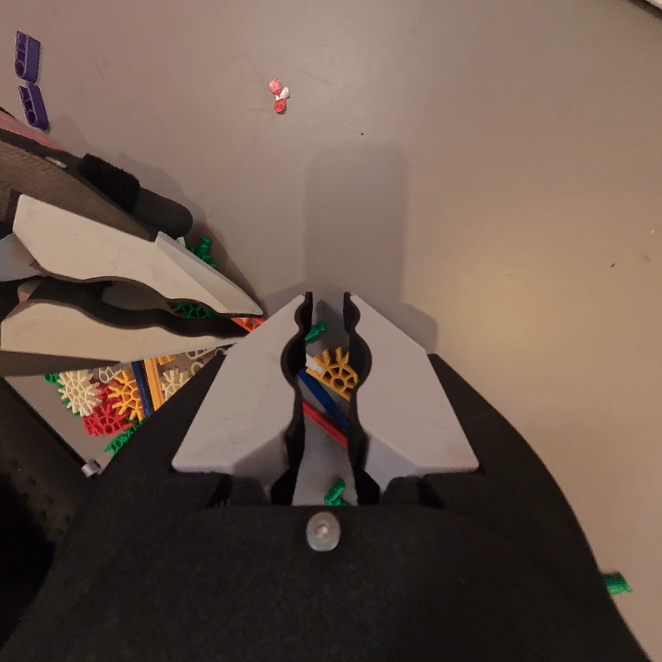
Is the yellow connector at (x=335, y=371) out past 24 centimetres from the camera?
no

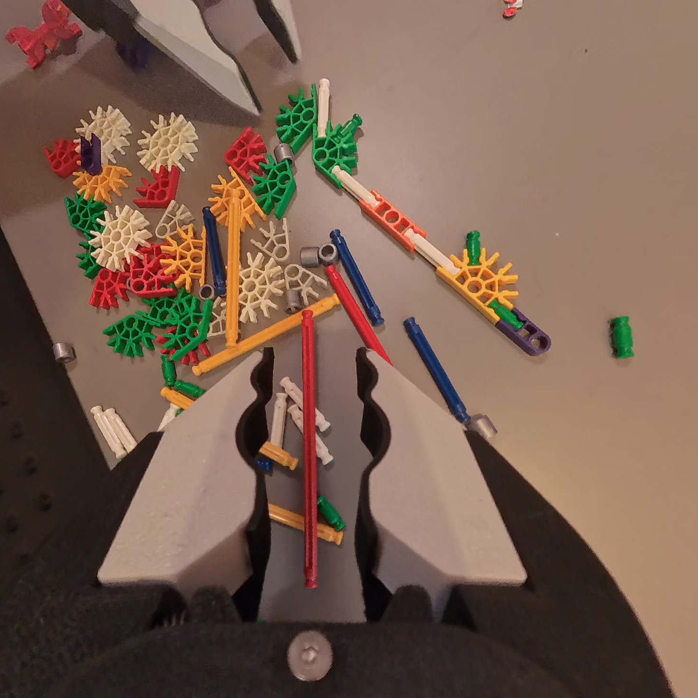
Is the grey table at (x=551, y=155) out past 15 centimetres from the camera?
yes

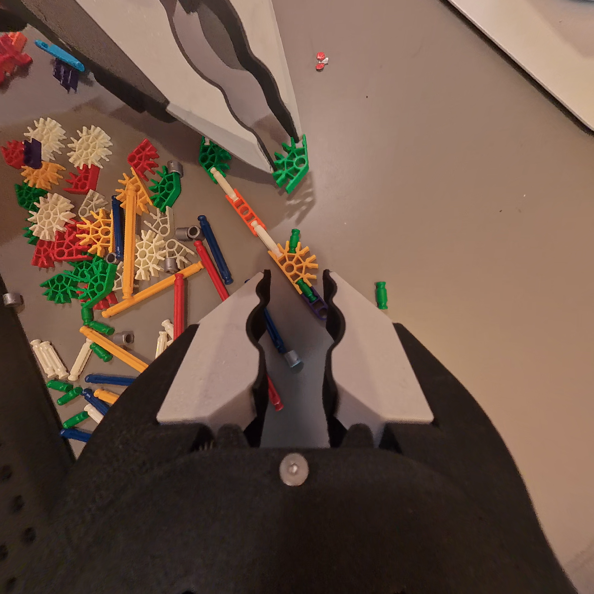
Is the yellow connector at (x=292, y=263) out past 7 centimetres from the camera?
yes

